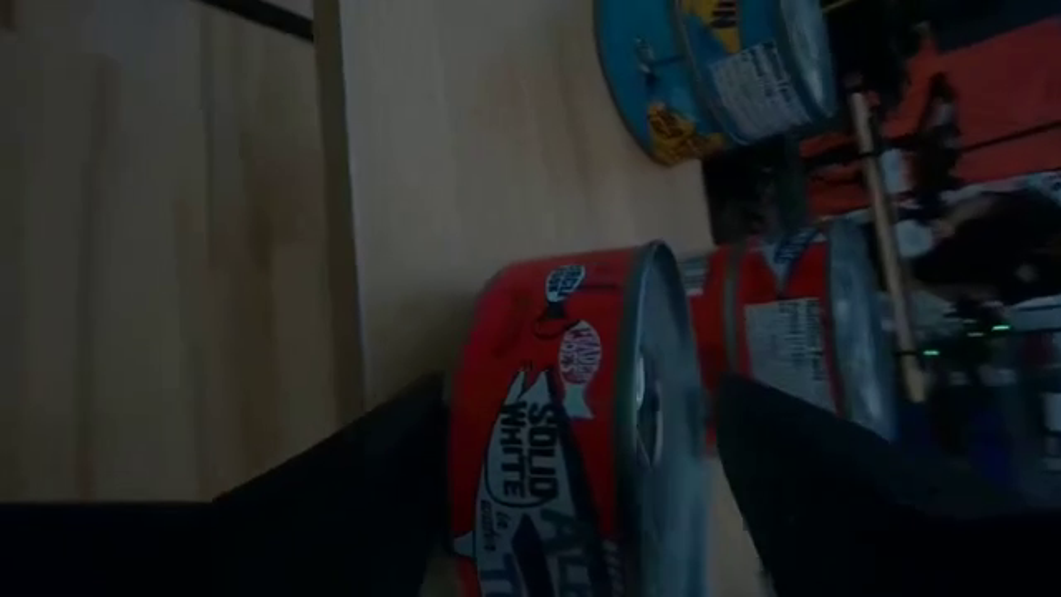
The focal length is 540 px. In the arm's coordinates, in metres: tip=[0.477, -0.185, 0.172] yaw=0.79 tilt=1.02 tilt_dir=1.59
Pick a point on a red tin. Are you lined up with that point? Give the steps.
Red tin: at (556, 435)
Going straight down, the gripper lands at: (240, 429)
Error right in the picture ≈ -0.023 m (as if seen from straight overhead; perspective puts the point's pixel right of the landing spot)
Error up in the picture ≈ -0.010 m
Picture right, in the arm's axes = (cos(yaw), sin(yaw)) = (cos(0.79), sin(0.79)) = (0.704, 0.710)
Picture up, in the arm's axes = (-sin(yaw), cos(yaw)) = (-0.710, 0.704)
Move = error right · picture right + error up · picture up = -0.023 · (0.704, 0.710) + (-0.010) · (-0.710, 0.704) = (-0.009, -0.023) m
Target = tip + move = (0.477, -0.185) + (-0.009, -0.023) = (0.468, -0.208) m
Distance to move = √((-0.009)² + (-0.023)²) = 0.025 m
Lined up (within 0.02 m)? 0.025 ≥ 0.02, so no
